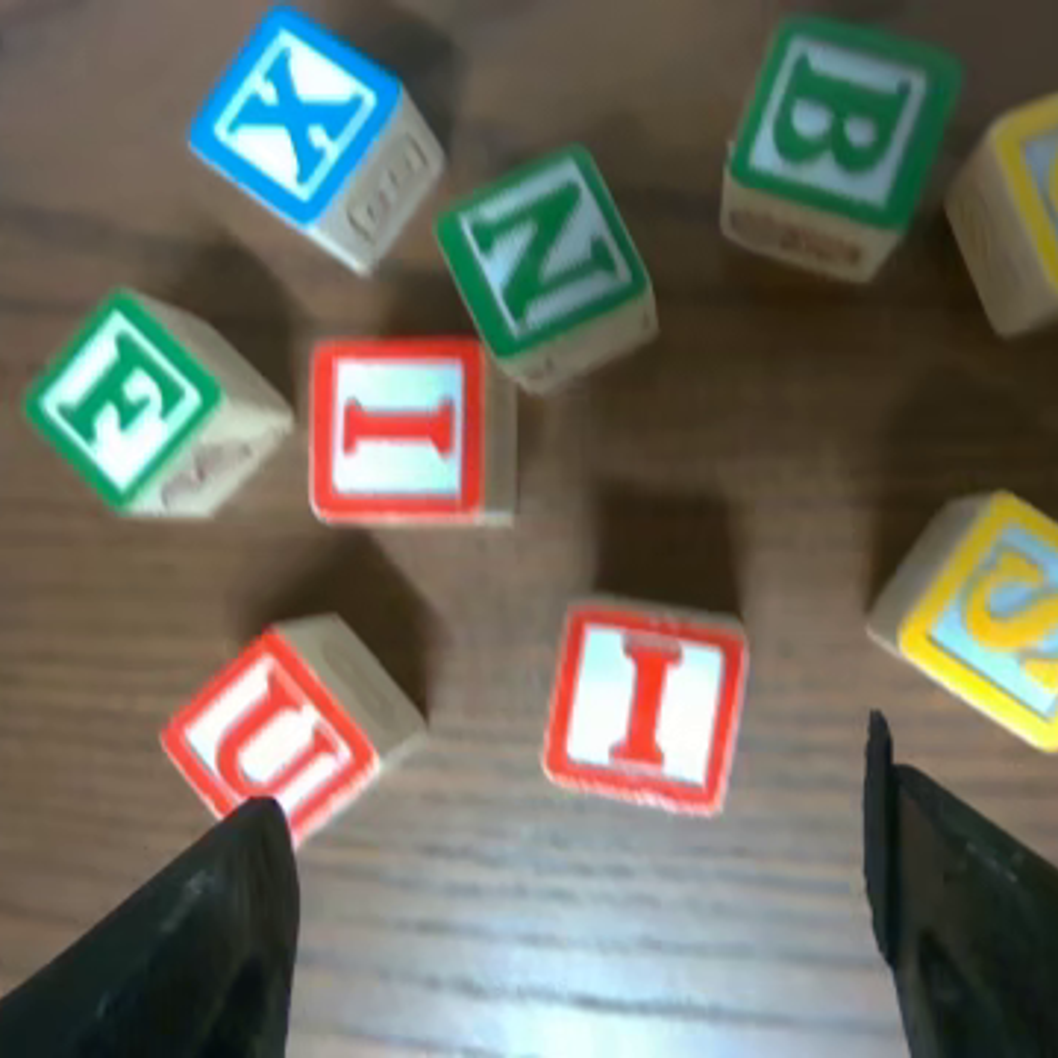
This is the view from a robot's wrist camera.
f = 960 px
<question>which way does the block at <1015, 612> need to move to get to the red-faced cube at <648, 680>? left or right?
(A) right
(B) left</question>
<answer>B</answer>
<question>Is the red-faced cube at <648, 680> too wide relative to a 1.8 cm gripper opening?
(A) Yes
(B) No</question>
<answer>A</answer>
